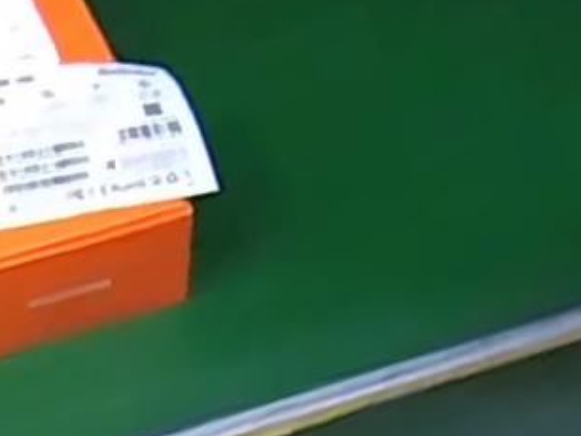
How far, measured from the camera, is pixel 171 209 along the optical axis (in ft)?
1.494

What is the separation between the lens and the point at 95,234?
1.463 ft

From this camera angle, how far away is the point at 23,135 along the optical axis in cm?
45.8

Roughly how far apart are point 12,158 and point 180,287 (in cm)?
8.3

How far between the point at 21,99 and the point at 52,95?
12mm

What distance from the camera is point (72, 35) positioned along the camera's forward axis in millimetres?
509

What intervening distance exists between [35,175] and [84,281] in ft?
0.144

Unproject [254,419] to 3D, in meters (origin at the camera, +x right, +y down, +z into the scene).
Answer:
(-0.014, 0.075, 0.463)

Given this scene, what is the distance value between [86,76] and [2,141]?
4.6 centimetres

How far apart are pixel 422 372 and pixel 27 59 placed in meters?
0.197

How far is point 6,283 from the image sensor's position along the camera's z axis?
1.422ft

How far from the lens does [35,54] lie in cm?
49.2

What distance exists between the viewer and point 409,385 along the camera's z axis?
0.474 metres

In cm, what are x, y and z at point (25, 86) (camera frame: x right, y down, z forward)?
(-10.2, -5.1, 47.1)

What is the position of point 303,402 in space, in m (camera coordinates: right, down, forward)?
(0.005, 0.068, 0.464)

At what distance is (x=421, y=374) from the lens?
479 mm

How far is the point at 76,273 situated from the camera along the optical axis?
453 millimetres

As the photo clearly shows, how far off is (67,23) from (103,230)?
11.0 cm
